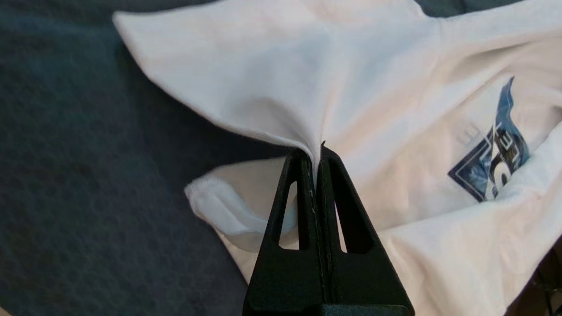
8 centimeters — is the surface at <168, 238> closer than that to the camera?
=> Nope.
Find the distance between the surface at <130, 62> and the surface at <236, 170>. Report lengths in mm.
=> 74 millimeters.
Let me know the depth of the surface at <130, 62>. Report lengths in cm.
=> 15.2 centimeters.
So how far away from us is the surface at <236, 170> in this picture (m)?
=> 0.155 meters.
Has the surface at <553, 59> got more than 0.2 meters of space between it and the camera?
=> Yep.
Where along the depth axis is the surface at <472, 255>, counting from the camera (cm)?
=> 20.2 centimeters.
